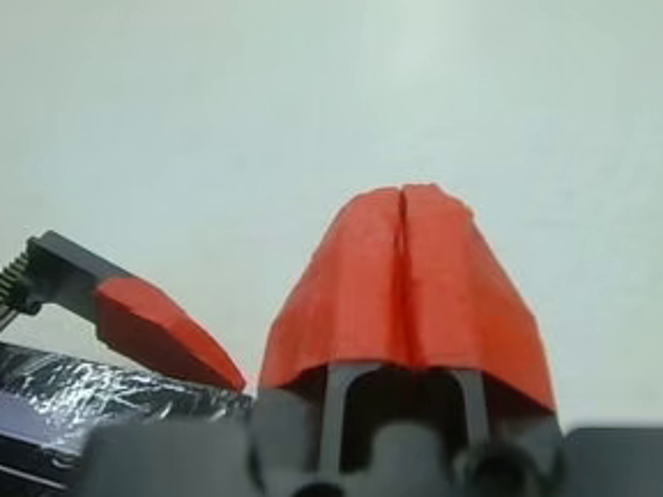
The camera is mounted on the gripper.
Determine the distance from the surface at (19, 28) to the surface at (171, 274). 14.3 inches
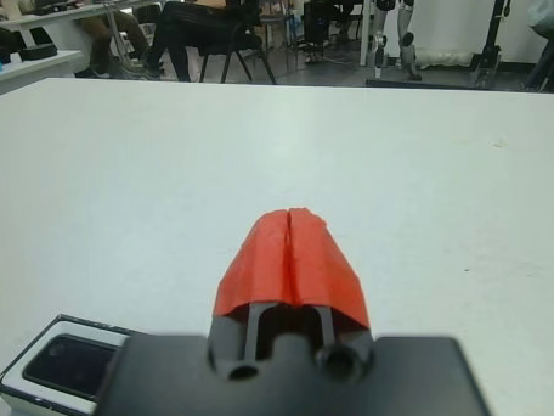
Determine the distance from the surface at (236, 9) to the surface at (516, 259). 115.0 inches
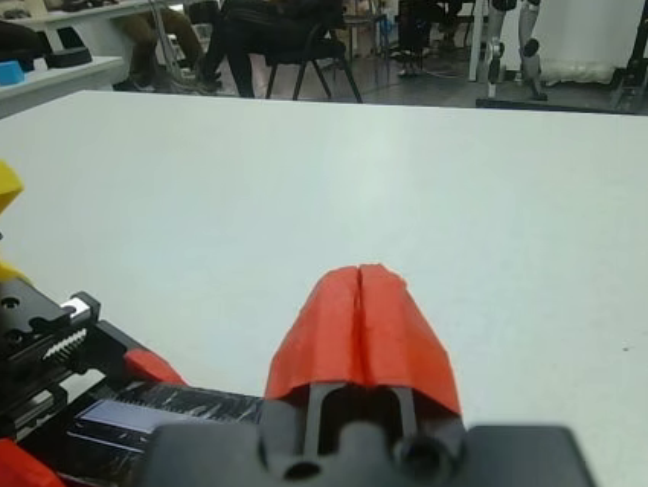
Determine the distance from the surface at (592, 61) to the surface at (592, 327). 139.1 inches
